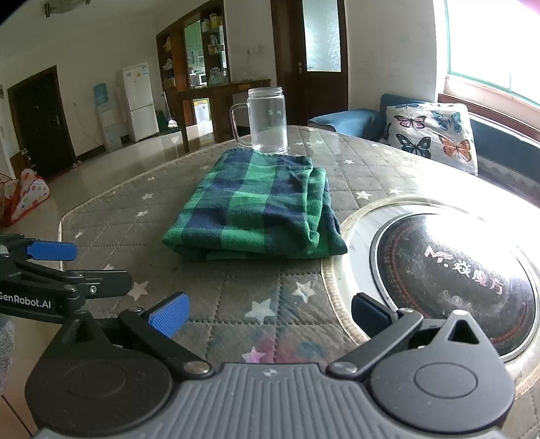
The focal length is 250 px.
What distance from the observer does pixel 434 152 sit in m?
1.190

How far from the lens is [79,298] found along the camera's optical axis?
0.100 meters

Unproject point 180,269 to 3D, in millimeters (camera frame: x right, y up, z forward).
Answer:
(-92, -36, 248)

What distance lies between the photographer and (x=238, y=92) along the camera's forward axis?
2.273 metres

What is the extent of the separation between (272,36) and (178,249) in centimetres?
277.6

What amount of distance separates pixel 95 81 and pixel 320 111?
4.021 meters

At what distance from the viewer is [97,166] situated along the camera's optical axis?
3182mm

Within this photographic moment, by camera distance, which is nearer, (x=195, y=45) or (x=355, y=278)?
(x=355, y=278)

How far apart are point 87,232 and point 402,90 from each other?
6.973 feet

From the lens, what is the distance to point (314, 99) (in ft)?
7.781

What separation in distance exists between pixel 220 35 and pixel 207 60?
44.3 centimetres

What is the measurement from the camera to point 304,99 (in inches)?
98.39

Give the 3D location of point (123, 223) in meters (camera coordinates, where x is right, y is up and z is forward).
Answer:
(-0.219, 0.018, 0.333)

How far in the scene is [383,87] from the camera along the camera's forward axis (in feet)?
5.365

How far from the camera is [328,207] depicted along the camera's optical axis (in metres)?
0.283

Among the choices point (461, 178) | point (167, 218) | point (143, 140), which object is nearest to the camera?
point (167, 218)

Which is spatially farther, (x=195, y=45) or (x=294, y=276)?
(x=195, y=45)

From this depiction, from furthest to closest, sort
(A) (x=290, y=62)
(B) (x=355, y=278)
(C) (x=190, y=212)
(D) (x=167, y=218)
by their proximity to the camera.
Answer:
1. (A) (x=290, y=62)
2. (D) (x=167, y=218)
3. (C) (x=190, y=212)
4. (B) (x=355, y=278)

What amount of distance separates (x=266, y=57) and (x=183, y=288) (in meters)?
2.845

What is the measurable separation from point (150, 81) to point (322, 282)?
484.4 centimetres

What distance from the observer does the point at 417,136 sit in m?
1.244

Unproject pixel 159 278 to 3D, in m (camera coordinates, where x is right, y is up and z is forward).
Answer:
(-0.113, -0.044, 0.239)

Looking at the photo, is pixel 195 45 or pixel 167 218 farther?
pixel 195 45
